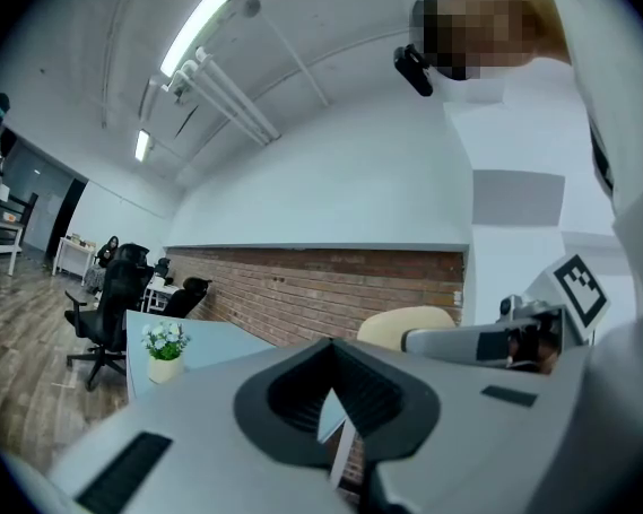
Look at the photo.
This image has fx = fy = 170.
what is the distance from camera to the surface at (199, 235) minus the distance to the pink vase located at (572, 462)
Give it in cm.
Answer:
not found
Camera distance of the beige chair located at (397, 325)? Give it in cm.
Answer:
14 cm
